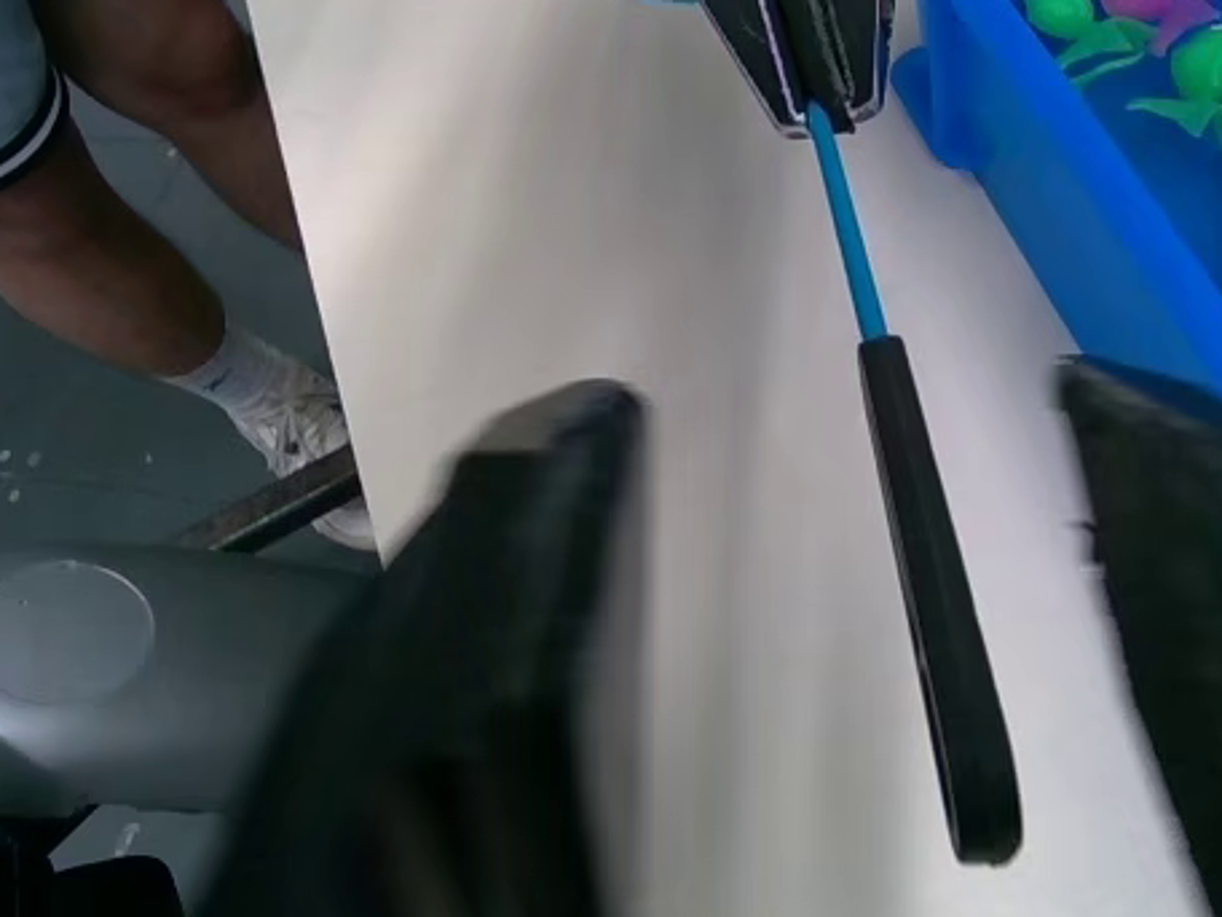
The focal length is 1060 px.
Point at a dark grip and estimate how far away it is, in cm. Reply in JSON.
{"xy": [968, 725], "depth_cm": 8.0}
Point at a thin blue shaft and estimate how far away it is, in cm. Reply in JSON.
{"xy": [866, 296], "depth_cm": 10.2}
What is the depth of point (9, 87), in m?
0.648
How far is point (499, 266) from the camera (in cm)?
29.7
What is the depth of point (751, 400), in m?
0.261
